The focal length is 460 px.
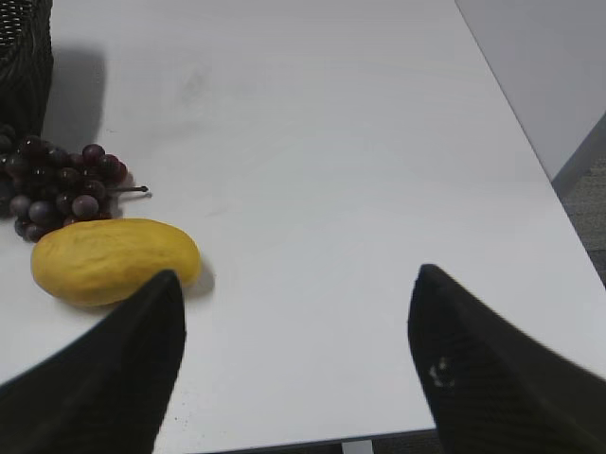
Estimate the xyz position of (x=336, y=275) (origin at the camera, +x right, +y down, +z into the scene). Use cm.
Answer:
(2.5, 5.2, 36.6)

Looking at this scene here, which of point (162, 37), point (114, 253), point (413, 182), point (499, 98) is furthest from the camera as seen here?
point (162, 37)

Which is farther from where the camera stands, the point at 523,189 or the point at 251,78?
the point at 251,78

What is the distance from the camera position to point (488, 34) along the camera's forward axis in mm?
526

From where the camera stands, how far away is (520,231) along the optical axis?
1.266 ft

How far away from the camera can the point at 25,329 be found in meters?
0.350

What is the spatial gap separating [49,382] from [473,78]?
0.521 m

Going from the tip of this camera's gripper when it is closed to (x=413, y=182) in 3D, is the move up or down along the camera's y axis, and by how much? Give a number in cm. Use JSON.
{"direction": "up", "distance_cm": 5.1}

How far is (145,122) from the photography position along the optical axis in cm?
48.0

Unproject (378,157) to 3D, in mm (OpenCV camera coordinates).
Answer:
(69, -50, 441)

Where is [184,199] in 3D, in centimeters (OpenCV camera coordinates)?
(-10.9, -1.0, 41.8)

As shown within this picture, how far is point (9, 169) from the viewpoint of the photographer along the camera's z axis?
1.183ft

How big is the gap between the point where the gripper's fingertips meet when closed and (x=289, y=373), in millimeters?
222

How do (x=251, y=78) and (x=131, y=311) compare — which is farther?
(x=251, y=78)

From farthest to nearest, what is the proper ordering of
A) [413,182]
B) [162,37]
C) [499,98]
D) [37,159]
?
[162,37]
[499,98]
[413,182]
[37,159]

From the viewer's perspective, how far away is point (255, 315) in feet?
1.150

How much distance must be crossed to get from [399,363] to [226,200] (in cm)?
20.1

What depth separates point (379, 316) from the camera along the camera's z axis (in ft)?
1.133

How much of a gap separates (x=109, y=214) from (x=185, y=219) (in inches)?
2.52

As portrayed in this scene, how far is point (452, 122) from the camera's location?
1.533 ft

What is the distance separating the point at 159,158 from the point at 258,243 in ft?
0.467

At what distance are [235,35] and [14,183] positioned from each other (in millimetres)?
313

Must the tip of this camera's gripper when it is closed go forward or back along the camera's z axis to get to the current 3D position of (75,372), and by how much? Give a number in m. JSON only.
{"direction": "back", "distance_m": 0.048}

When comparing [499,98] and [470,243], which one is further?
[499,98]

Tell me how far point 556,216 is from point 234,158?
0.289 metres

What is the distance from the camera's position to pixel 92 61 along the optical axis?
21.35 inches

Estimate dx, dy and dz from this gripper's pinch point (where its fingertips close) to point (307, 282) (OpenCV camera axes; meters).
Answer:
(0.003, 0.032, 0.243)
